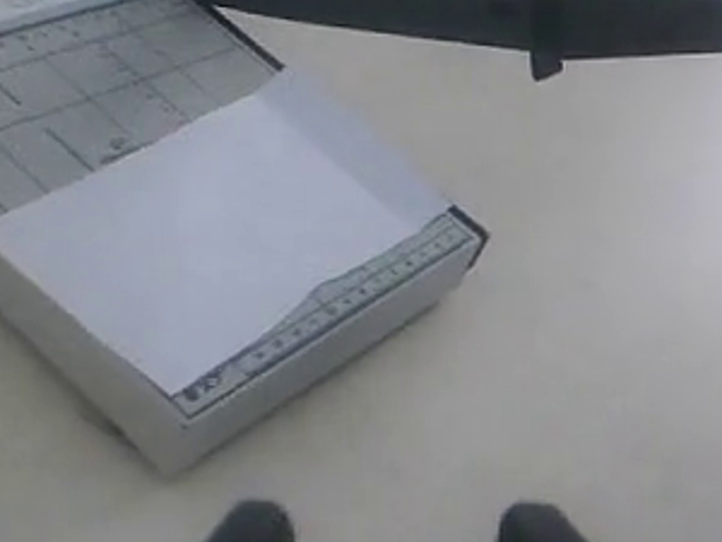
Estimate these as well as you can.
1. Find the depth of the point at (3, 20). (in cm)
51.1 cm
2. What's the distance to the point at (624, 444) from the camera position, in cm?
49.6 cm
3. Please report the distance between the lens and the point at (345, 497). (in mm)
434 mm
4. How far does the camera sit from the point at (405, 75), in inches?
25.6 in
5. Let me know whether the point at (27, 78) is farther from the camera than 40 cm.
yes
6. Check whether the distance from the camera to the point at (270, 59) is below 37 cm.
no
